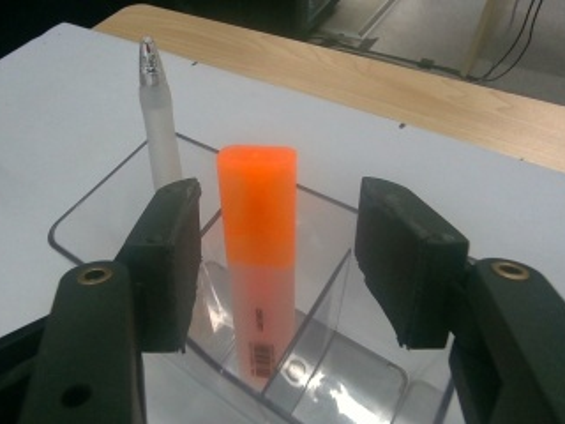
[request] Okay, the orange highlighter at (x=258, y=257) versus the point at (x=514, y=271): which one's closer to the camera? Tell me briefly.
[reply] Should be the point at (x=514, y=271).
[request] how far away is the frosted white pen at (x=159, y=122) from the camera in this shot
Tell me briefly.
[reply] 13.7 cm from the camera.
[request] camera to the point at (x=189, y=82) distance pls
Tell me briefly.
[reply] It's 34.0 cm away.
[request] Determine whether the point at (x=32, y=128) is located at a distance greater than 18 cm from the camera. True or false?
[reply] true
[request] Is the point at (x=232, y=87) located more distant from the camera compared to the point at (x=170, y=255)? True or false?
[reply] true
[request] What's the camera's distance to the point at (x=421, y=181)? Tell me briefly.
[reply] I'd estimate 26.2 cm.
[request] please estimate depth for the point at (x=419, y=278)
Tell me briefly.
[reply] It's 8.0 cm away.
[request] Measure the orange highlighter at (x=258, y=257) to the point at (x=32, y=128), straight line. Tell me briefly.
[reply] I'd say 28.7 cm.
